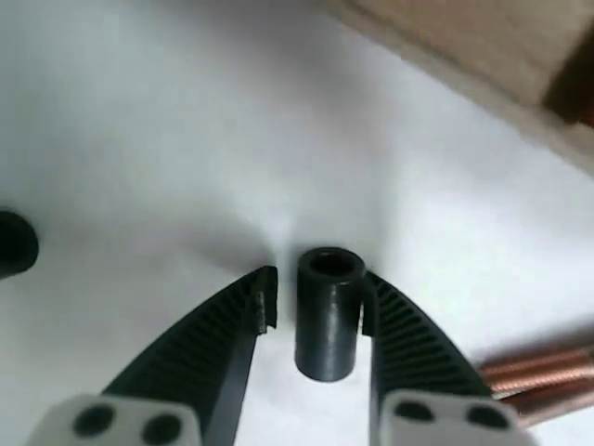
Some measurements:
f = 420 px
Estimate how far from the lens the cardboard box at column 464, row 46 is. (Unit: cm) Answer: About 8cm.
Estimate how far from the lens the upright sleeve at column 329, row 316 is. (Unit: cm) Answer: About 11cm.
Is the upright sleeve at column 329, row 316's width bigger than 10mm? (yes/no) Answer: Yes
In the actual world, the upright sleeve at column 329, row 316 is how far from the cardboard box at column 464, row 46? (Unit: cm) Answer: Roughly 7cm in a straight line.
